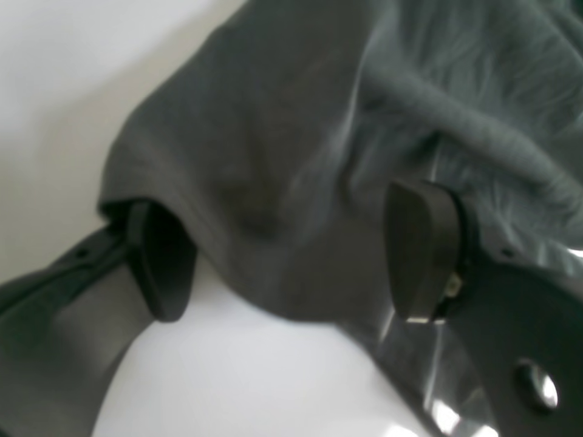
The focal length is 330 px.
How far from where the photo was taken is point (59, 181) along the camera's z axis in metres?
0.091

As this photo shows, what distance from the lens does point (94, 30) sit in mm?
95

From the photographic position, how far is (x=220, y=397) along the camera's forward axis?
11.3 cm

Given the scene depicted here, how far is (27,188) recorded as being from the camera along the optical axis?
3.44 inches

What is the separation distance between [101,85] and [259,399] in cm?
11.4

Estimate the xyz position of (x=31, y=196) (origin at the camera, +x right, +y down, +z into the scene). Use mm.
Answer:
(-68, -6, 88)

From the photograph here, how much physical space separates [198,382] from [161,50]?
0.107 m

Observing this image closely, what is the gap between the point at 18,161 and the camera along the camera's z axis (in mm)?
86

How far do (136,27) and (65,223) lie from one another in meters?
0.062

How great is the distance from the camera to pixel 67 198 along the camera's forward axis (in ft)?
0.299

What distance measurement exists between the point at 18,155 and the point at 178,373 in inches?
3.03

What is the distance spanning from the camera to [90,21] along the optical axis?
0.308ft

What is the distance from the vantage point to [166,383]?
10.4cm

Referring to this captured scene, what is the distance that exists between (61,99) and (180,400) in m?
0.096

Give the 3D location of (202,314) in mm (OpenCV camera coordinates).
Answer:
(-29, 31, 108)

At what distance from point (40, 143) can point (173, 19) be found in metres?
0.055

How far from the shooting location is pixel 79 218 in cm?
9.1

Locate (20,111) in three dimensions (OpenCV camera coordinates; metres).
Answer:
(-0.070, -0.028, 0.087)
